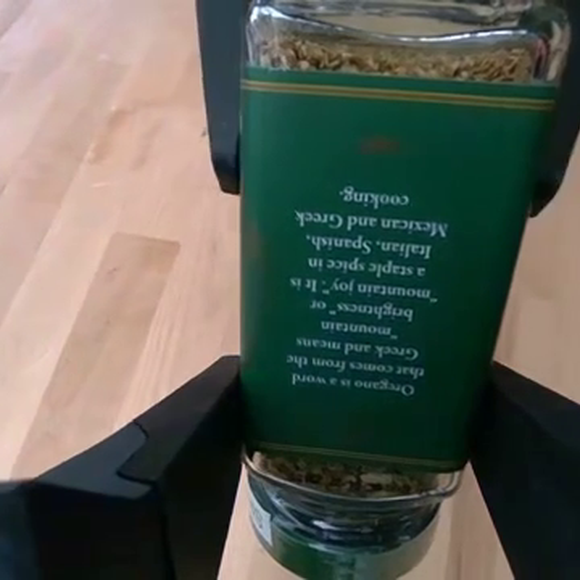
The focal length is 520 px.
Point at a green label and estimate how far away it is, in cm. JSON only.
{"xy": [390, 160], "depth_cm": 7.0}
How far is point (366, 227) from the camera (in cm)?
7.3
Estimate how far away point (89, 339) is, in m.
0.316
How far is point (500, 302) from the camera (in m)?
0.078
